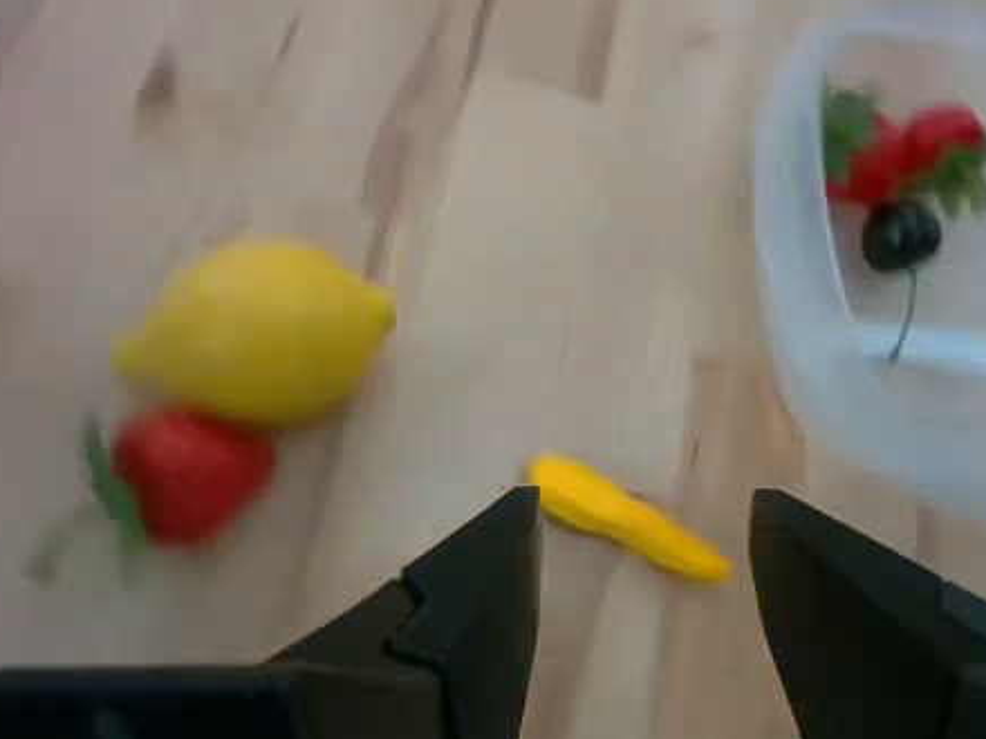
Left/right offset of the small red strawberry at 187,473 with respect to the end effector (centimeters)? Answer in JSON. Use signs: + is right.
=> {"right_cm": -10.7}
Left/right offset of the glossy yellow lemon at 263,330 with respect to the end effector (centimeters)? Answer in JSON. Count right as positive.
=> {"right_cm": -8.8}
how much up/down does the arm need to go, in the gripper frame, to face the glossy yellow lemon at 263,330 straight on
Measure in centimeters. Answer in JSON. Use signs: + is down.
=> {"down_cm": -1.0}
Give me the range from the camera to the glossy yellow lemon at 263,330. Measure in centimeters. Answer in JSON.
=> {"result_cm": 17.5}
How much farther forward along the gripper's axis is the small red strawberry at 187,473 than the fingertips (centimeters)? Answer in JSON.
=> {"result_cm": 6.1}
